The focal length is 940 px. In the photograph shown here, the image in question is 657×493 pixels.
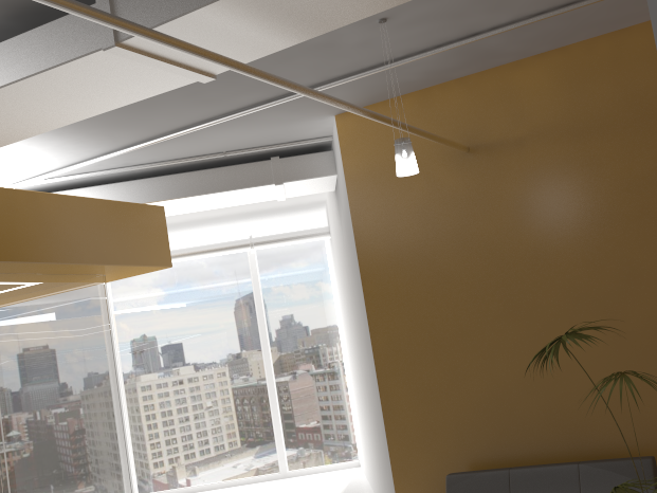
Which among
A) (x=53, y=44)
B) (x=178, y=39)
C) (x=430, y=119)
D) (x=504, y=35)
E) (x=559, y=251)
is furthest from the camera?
(x=430, y=119)

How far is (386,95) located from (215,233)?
744cm

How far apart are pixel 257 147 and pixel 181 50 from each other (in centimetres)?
552

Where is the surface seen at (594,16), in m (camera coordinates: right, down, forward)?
(2.25, -1.95, 8.05)

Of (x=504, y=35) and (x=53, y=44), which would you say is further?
(x=504, y=35)

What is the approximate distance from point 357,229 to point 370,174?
58cm

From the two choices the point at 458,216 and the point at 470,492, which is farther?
the point at 458,216

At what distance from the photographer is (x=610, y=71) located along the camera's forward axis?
855cm

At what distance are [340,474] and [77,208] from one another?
890cm

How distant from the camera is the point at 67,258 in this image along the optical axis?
9.07 meters

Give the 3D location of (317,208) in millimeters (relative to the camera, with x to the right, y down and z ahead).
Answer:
(-176, -617, 15487)

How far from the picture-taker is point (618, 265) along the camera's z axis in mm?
8445

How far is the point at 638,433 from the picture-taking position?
8302mm

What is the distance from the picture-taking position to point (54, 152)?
9584 mm

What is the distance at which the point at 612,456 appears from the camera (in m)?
8.40

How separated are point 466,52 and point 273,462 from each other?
35.4 feet

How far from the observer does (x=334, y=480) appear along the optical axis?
51.8 feet

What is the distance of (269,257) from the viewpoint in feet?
58.4

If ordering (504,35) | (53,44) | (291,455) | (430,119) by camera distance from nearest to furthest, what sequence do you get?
(53,44) < (504,35) < (430,119) < (291,455)

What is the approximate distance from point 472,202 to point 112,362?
4.19 metres

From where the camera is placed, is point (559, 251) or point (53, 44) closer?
point (53, 44)

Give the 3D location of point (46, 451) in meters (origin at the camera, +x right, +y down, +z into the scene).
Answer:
(-2.73, 1.98, 8.98)

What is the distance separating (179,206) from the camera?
11393mm
